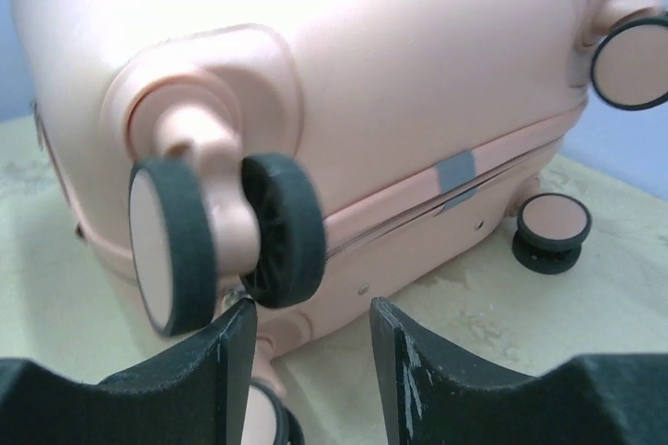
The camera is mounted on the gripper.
If the double wheel at x=648, y=67 and the twin wheel at x=173, y=241 swapped places, would the double wheel at x=648, y=67 look bigger to the camera afterward?

yes

If the aim is to nudge the twin wheel at x=173, y=241 so it ends up further from the double wheel at x=648, y=67, should the gripper contact the twin wheel at x=173, y=241 on its right or left side from the camera's perspective?

right

Suppose someone at the camera is told the double wheel at x=648, y=67 is leftward of the twin wheel at x=173, y=241. Were they told the truth?

no

If they were matching objects, which would take up more pixels in this wrist-camera shot, the double wheel at x=648, y=67 or the twin wheel at x=173, y=241?

the twin wheel

Measuring in pixels up from the bottom edge of the photo, is the double wheel at x=648, y=67 at a greater height than the twin wheel at x=173, y=241?

yes

